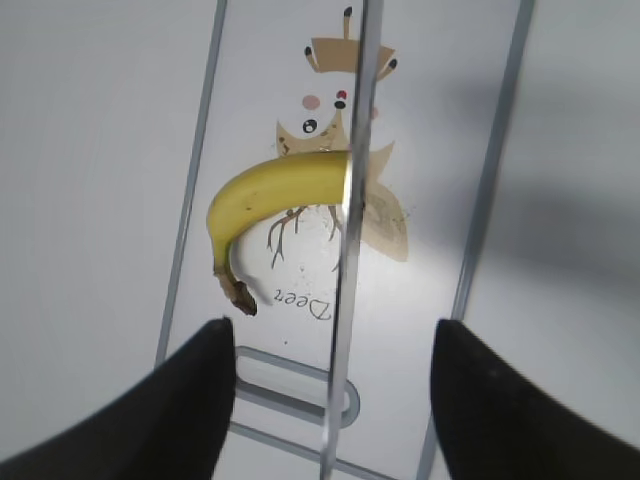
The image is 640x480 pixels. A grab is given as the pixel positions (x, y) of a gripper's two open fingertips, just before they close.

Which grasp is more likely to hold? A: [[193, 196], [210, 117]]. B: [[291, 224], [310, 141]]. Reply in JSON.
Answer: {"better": "B", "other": "misses"}

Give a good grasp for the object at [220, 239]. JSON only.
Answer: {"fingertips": [[240, 159], [306, 226]]}

